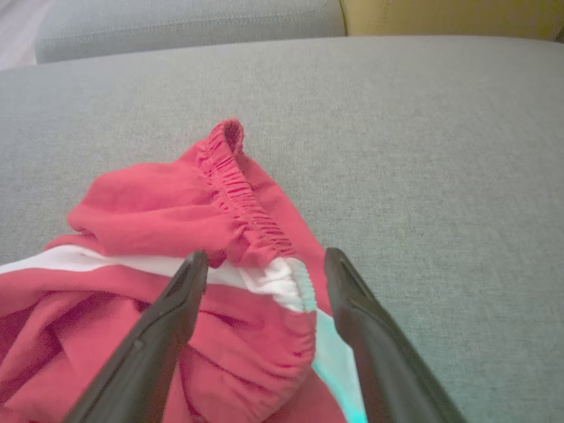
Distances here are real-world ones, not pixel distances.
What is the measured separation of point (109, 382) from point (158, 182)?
10.6 cm

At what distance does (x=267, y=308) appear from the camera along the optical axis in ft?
0.364

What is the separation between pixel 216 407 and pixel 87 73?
0.365m

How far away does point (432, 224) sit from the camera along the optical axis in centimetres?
19.1

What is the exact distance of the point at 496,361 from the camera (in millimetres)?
148

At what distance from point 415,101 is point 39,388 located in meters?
0.313

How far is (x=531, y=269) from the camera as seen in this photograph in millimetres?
175

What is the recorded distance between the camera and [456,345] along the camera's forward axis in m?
0.152

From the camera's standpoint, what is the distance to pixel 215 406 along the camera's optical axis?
100 millimetres

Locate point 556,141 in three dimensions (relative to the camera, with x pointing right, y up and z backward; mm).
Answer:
(215, 55, -238)

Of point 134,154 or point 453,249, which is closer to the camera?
point 453,249

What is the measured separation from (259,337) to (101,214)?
97mm

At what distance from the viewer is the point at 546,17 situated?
0.436m

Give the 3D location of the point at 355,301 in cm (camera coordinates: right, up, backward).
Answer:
(2.1, -2.6, -8.2)

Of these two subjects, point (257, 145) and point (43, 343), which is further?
point (257, 145)

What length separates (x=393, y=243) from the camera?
18.3cm

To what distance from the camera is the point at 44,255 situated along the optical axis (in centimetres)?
13.2

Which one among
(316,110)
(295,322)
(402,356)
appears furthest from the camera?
(316,110)

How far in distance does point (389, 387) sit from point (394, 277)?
11.9cm

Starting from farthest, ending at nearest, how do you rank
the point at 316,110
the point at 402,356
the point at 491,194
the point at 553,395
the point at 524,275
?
1. the point at 316,110
2. the point at 491,194
3. the point at 524,275
4. the point at 553,395
5. the point at 402,356

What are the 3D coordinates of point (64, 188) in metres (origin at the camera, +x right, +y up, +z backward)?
(-0.165, 0.018, -0.208)

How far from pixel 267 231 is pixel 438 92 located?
23.6 cm

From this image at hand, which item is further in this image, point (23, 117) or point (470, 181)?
point (23, 117)
